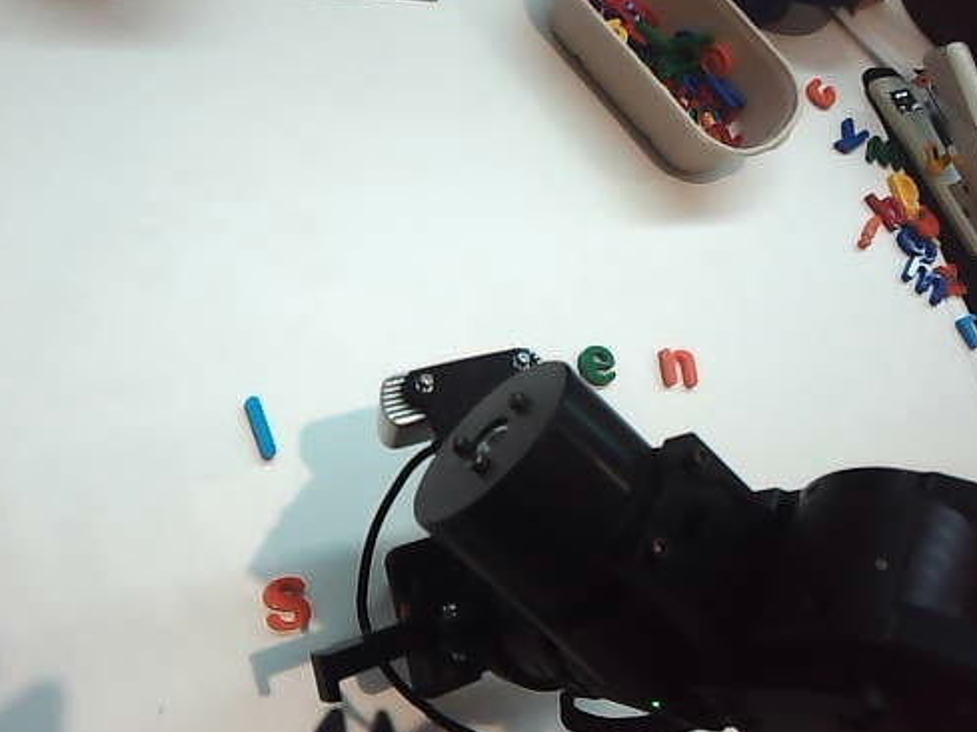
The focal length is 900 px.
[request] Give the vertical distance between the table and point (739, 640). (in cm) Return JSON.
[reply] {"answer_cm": 22.6}
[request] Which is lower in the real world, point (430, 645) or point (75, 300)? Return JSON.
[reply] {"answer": "point (75, 300)"}
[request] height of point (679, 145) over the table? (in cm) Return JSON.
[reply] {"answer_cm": 2.5}
